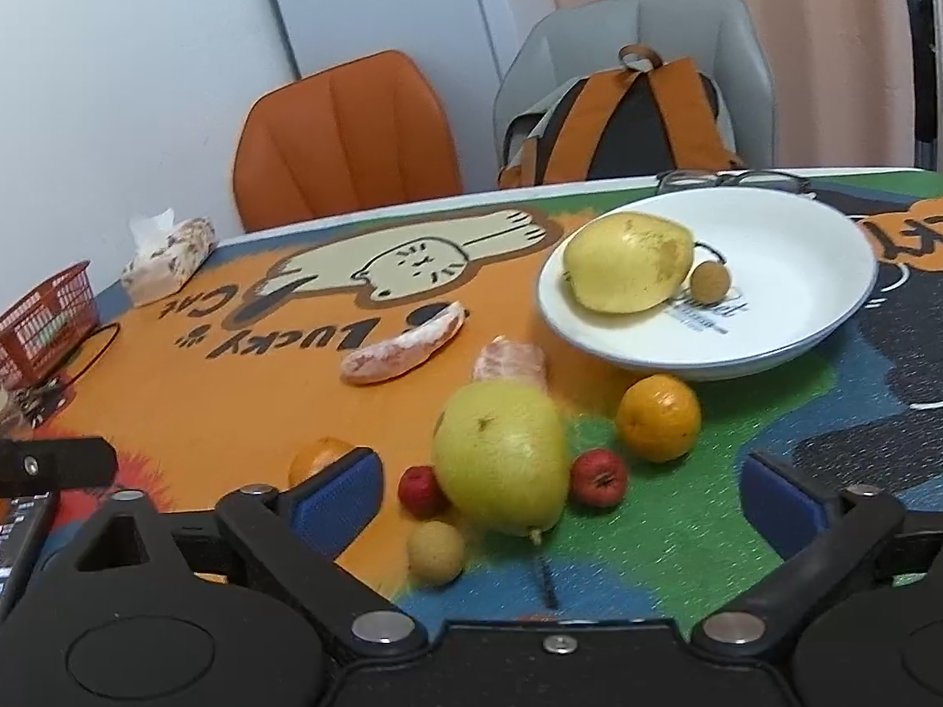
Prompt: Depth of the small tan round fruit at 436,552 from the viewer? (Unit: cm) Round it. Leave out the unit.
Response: 23

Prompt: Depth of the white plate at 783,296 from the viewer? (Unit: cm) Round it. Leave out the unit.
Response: 36

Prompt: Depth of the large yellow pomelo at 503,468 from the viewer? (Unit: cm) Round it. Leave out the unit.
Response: 23

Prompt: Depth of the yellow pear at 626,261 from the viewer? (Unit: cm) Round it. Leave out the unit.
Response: 34

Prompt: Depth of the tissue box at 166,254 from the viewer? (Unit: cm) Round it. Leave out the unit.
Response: 63

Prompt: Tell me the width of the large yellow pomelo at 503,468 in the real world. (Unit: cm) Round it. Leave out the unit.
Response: 6

